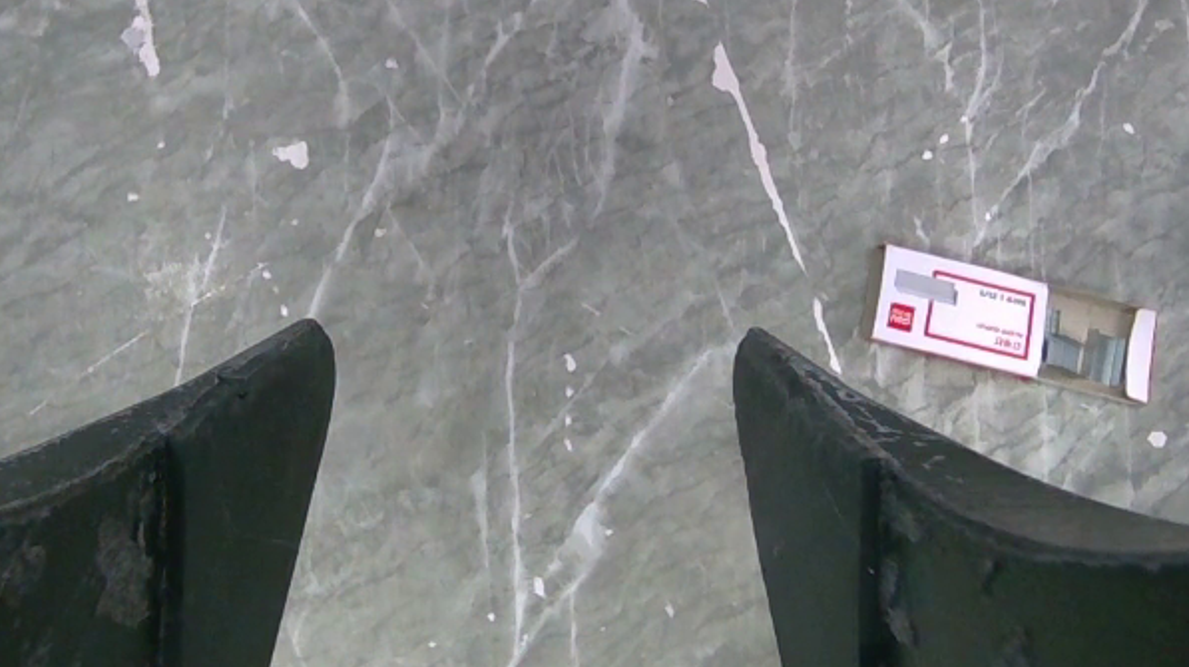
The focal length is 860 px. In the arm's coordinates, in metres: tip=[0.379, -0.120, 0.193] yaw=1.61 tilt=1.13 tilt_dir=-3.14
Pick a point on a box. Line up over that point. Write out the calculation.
Box: at (956, 311)
Where the gripper would land: (511, 397)
Gap right in the image ≈ 0.172 m
Gap up in the image ≈ 0.035 m
Image right, in the arm's axes = (cos(yaw), sin(yaw)) = (cos(1.61), sin(1.61)) = (-0.039, 0.999)
Image up, in the arm's axes = (-sin(yaw), cos(yaw)) = (-0.999, -0.039)
Move = gap right × image right + gap up × image up = 0.172 × (-0.039, 0.999) + 0.035 × (-0.999, -0.039) = (-0.042, 0.170) m
New position = tip + move = (0.379, -0.120) + (-0.042, 0.170) = (0.337, 0.050) m
Length of the move = √((-0.042)² + 0.170²) = 0.175 m
Lined up before the move (within 0.02 m)? 0.175 ≥ 0.02, so no
